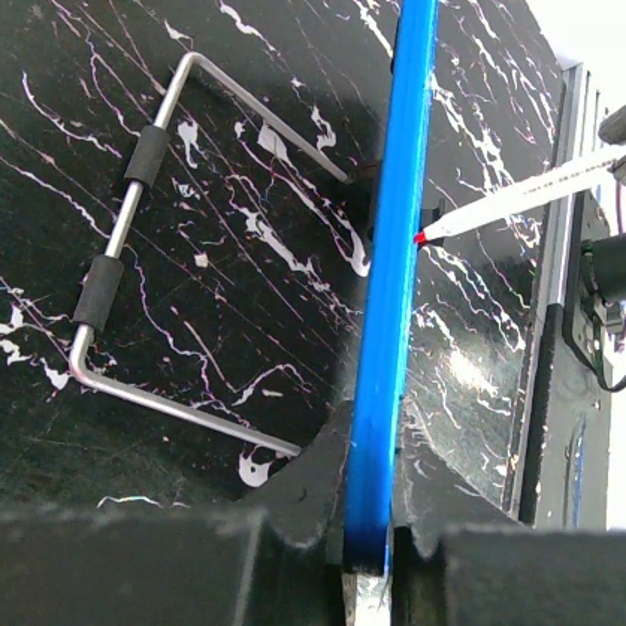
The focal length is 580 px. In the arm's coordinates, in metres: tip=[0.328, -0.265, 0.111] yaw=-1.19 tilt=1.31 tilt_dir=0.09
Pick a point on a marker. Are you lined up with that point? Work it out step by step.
Marker: at (599, 168)
Going straight down, the gripper lands at: (166, 448)
Error right in the image ≈ 0.055 m
Error up in the image ≈ 0.081 m
Image right, in the arm's axes = (cos(yaw), sin(yaw)) = (cos(-1.19), sin(-1.19)) = (0.372, -0.928)
Image up, in the arm's axes = (-sin(yaw), cos(yaw)) = (0.928, 0.372)
Move = error right * image right + error up * image up = 0.055 * (0.372, -0.928) + 0.081 * (0.928, 0.372) = (0.096, -0.021) m
Target = tip + move = (0.328, -0.265) + (0.096, -0.021) = (0.424, -0.286) m
Distance to move = sqrt(0.096^2 + (-0.021)^2) = 0.098 m
Lined up (within 0.02 m)? 0.098 >= 0.02, so no
